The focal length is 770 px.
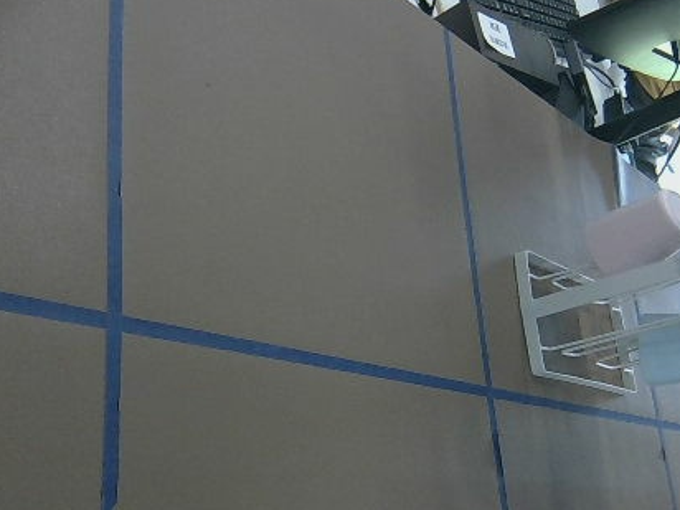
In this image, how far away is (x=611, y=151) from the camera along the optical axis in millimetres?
1145

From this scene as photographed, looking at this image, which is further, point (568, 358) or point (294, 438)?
point (568, 358)

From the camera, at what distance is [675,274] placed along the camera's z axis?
2.295ft

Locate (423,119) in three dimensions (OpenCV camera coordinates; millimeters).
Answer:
(80, -131, 759)

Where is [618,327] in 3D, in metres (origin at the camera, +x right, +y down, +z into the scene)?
(0.347, 0.091, 0.970)

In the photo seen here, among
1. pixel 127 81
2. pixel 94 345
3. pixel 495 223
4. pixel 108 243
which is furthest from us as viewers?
pixel 495 223

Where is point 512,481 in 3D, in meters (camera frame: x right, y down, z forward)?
(0.156, 0.204, 0.688)

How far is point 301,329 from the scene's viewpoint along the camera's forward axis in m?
0.539

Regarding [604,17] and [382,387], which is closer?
[382,387]

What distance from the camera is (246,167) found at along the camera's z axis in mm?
548

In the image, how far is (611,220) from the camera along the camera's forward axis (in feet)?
2.545

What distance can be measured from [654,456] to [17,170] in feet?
2.719

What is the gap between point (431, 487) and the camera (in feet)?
1.958

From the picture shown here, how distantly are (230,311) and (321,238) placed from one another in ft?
0.390

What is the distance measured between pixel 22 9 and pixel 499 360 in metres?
0.503

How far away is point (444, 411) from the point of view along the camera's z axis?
0.641 m

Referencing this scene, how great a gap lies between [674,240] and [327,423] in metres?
0.405

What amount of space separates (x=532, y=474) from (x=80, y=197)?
0.493m

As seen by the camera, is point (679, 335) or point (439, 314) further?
point (679, 335)

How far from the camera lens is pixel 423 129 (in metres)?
0.754

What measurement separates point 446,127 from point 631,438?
0.434 meters

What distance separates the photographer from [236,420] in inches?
18.51

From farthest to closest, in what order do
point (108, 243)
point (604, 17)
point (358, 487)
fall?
point (604, 17) > point (358, 487) > point (108, 243)
